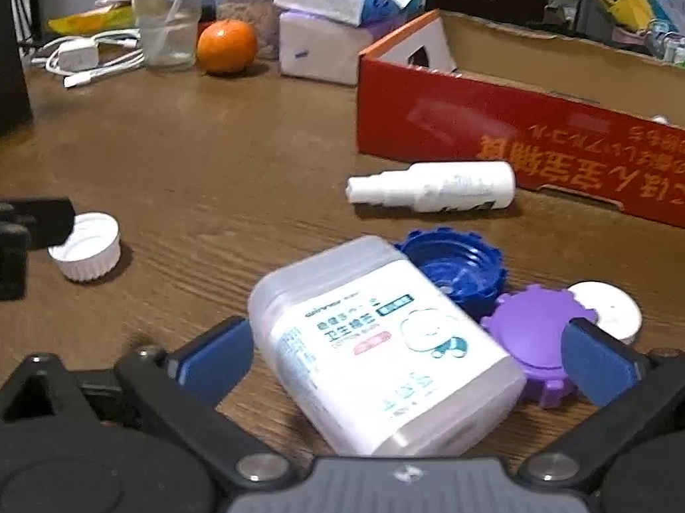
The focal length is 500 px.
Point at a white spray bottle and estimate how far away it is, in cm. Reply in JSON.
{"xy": [432, 186], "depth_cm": 28.3}
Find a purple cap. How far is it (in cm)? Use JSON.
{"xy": [535, 338], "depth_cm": 18.6}
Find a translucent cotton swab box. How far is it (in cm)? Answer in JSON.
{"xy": [383, 351], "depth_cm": 15.2}
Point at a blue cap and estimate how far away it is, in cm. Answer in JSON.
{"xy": [456, 265], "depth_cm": 23.9}
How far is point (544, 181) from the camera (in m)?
0.325
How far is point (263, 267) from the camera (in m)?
0.243
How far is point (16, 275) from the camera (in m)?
0.111
